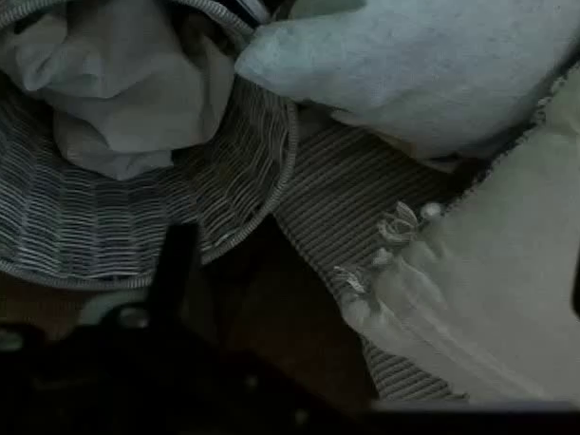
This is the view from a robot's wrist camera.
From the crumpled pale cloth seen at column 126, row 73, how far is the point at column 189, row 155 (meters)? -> About 0.116 m, straight-line.
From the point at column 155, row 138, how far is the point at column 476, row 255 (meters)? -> About 0.305 m, straight-line.
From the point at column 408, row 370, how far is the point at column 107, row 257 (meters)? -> About 0.280 m, straight-line.
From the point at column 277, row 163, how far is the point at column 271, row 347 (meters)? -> About 0.213 m, straight-line.
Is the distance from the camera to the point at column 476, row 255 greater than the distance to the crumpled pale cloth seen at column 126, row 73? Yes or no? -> No.
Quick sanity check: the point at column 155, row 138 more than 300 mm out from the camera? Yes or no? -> Yes.
